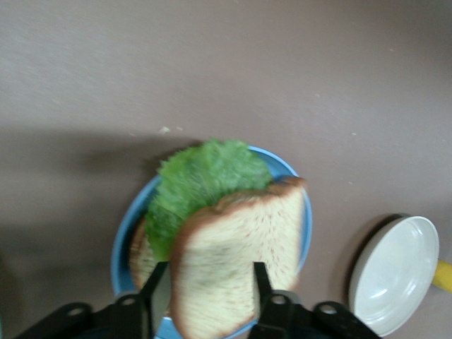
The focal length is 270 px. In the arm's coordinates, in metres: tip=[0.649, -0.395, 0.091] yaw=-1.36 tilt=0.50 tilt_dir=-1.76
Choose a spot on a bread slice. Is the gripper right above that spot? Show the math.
Bread slice: at (251, 226)
Spot straight below the gripper: (206, 269)
Gap right in the picture ≈ 0.034 m
Gap up in the picture ≈ 0.021 m
Picture right, in the arm's axes = (cos(yaw), sin(yaw)) = (cos(-1.36), sin(-1.36)) = (0.209, -0.978)
Picture up, in the arm's axes = (-sin(yaw), cos(yaw)) = (0.978, 0.209)
Move = gap right * picture right + gap up * picture up = 0.034 * (0.209, -0.978) + 0.021 * (0.978, 0.209) = (0.028, -0.029) m
Target = tip + move = (0.649, -0.395) + (0.028, -0.029) = (0.677, -0.424) m
Length of the move = sqrt(0.028^2 + (-0.029)^2) = 0.040 m
Lined up (within 0.02 m)? 0.040 >= 0.02, so no
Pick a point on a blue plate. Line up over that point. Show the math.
Blue plate: at (280, 169)
Spot straight below the gripper: (206, 269)
Gap right in the picture ≈ 0.106 m
Gap up in the picture ≈ 0.035 m
Picture right, in the arm's axes = (cos(yaw), sin(yaw)) = (cos(-1.36), sin(-1.36)) = (0.209, -0.978)
Picture up, in the arm's axes = (-sin(yaw), cos(yaw)) = (0.978, 0.209)
Move = gap right * picture right + gap up * picture up = 0.106 * (0.209, -0.978) + 0.035 * (0.978, 0.209) = (0.056, -0.096) m
Target = tip + move = (0.649, -0.395) + (0.056, -0.096) = (0.705, -0.491) m
Length of the move = sqrt(0.056^2 + (-0.096)^2) = 0.111 m
Lined up already (within 0.02 m)? 0.111 >= 0.02, so no
